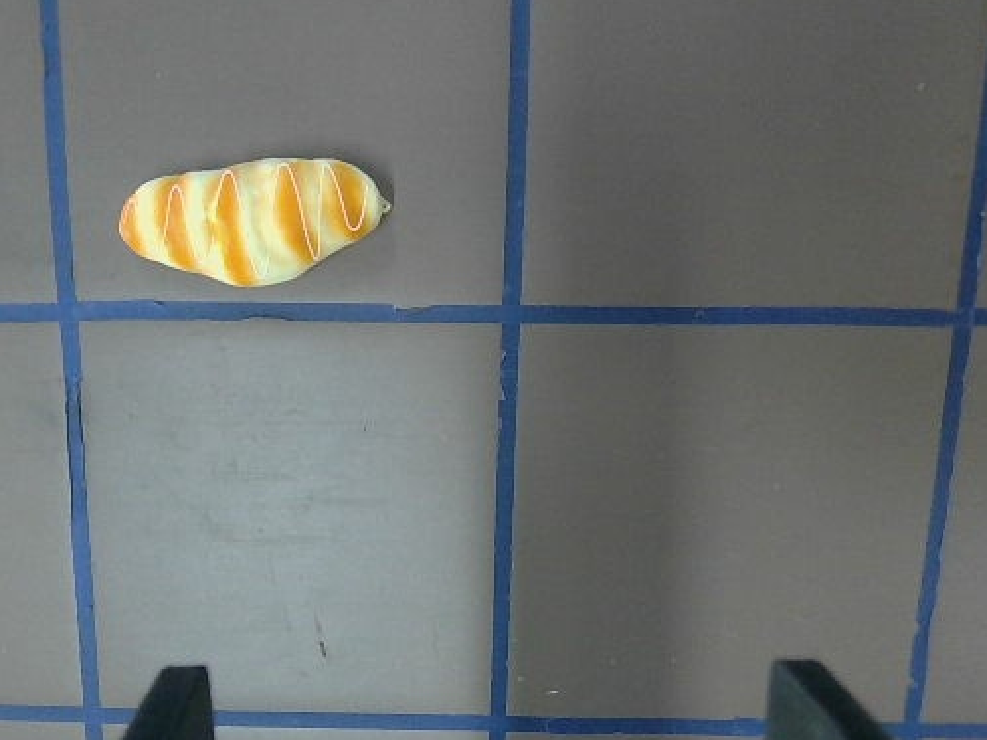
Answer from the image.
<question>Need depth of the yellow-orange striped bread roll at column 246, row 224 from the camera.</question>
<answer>Estimated at 454 mm.</answer>
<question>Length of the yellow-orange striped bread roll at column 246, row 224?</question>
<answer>close to 133 mm</answer>
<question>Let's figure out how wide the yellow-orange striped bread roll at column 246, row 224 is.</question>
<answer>The yellow-orange striped bread roll at column 246, row 224: about 60 mm.</answer>
